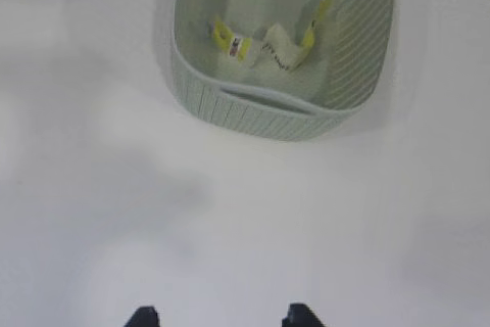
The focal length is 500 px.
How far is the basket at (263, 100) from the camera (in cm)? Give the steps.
True size ≈ 14.7 cm
Edge pixels: (173, 64), (382, 64)
Size in the image = 382 - 173 = 209 px
Depth = focal length * true size / size in the image = 500 * 14.7 / 209 = 35.2 cm
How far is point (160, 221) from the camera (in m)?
0.386
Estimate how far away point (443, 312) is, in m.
0.404
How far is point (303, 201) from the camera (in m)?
0.410
